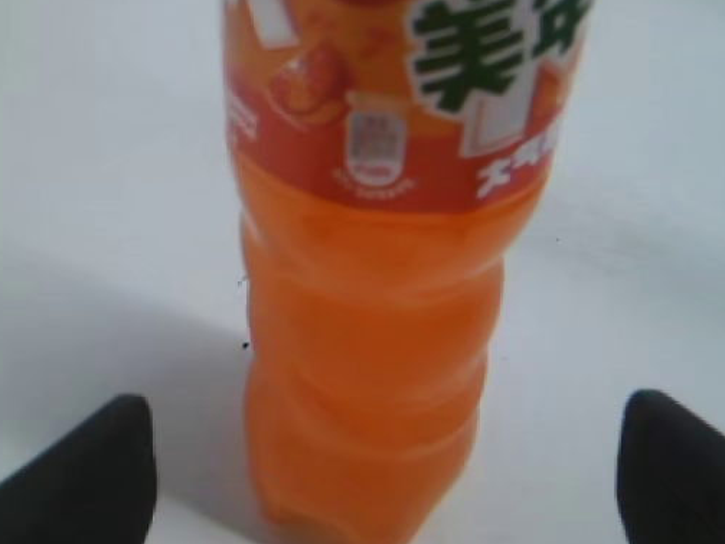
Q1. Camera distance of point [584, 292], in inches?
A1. 10.8

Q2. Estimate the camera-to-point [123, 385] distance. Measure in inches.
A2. 9.0

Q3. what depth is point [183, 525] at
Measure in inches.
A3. 7.9

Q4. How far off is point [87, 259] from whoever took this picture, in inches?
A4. 10.5

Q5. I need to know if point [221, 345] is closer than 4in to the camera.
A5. No.

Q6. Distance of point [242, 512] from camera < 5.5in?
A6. No.

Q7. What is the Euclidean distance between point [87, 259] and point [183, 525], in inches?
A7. 4.4

